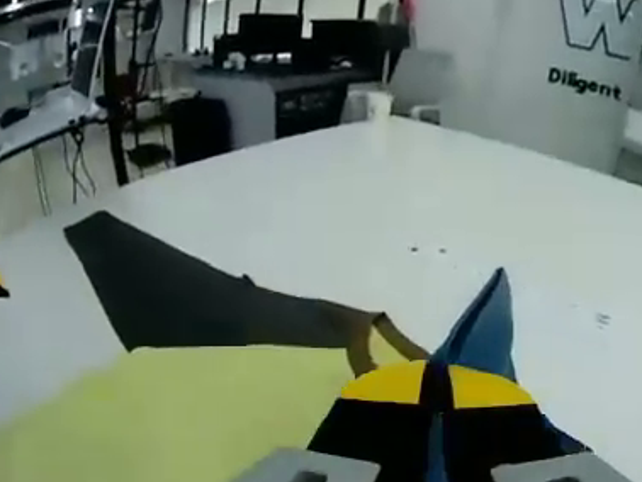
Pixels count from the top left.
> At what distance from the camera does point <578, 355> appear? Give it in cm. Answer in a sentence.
It's 25.0 centimetres away.
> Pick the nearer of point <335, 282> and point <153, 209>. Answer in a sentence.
That would be point <335, 282>.
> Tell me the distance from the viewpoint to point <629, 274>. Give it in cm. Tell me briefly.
Looks like 33.3 centimetres.
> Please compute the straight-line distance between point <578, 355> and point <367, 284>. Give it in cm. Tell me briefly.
Around 21.7 centimetres.
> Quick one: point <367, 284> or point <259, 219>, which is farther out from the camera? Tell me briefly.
point <259, 219>
